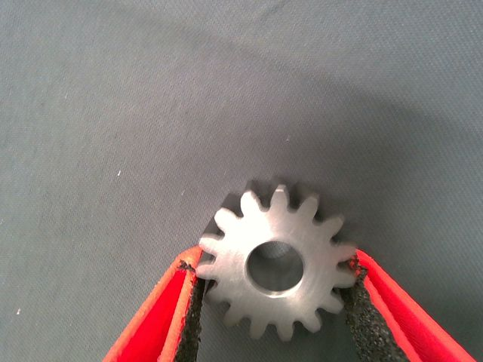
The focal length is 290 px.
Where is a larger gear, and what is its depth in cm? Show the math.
Position in the image: (279, 222)
Endpoints: (222, 301), (343, 220)
Size in pixels = √((343 - 222)² + (301 - 220)²) = 146 px
Actual size ≈ 3.8 cm
Depth = focal length × actual size / size in pixels = 290 × 3.8 / 146 = 7.5 cm
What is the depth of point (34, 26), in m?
0.099
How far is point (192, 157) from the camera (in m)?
0.101
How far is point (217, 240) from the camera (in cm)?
7.5
